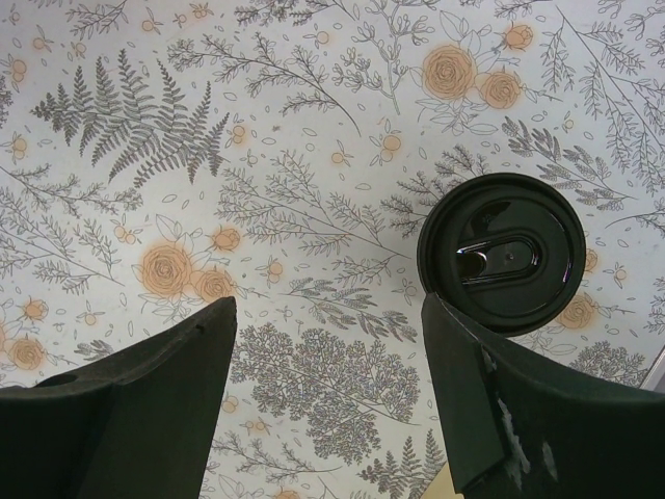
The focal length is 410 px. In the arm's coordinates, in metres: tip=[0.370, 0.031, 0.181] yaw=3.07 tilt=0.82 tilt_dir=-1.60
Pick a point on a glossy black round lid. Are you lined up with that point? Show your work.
Glossy black round lid: at (502, 250)
Going straight down, the gripper lands at: (342, 266)
Offset right in the picture ≈ 0.086 m
Offset up in the picture ≈ 0.018 m
Picture right, in the arm's axes = (cos(yaw), sin(yaw)) = (cos(3.07), sin(3.07)) = (-0.997, 0.072)
Picture up, in the arm's axes = (-sin(yaw), cos(yaw)) = (-0.072, -0.997)
Move = offset right × picture right + offset up × picture up = 0.086 × (-0.997, 0.072) + 0.018 × (-0.072, -0.997) = (-0.087, -0.012) m
Goal = tip + move = (0.370, 0.031) + (-0.087, -0.012) = (0.283, 0.019) m
Distance to move = √((-0.087)² + (-0.012)²) = 0.088 m
Lined up (within 0.02 m)? 0.088 ≥ 0.02, so no
